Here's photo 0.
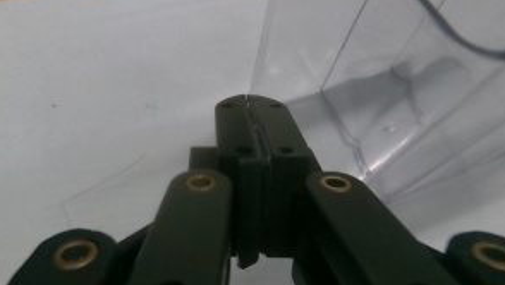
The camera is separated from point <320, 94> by 18 cm.
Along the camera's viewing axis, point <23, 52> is 17 cm out.
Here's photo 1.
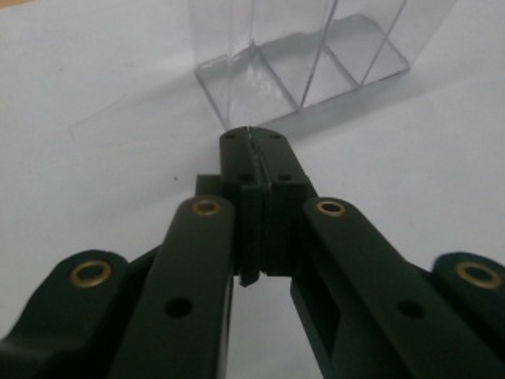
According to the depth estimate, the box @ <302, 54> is 17 cm from the camera.
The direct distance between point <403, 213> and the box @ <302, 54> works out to 9 cm.
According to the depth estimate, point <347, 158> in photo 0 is 16 cm from the camera.
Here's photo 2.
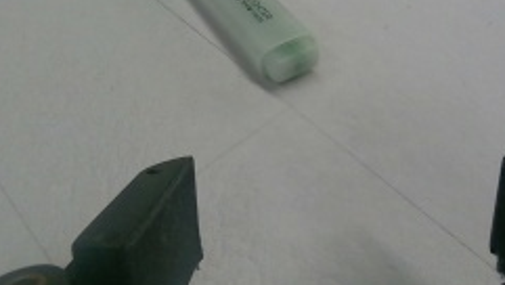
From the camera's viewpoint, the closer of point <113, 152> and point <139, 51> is point <113, 152>.
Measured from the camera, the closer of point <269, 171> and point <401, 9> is point <269, 171>.
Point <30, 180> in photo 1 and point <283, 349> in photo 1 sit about 15 cm from each other.
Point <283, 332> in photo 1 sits 15 cm from the camera.
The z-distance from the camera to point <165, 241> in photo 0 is 6 cm.
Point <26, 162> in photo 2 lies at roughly 17 cm from the camera.
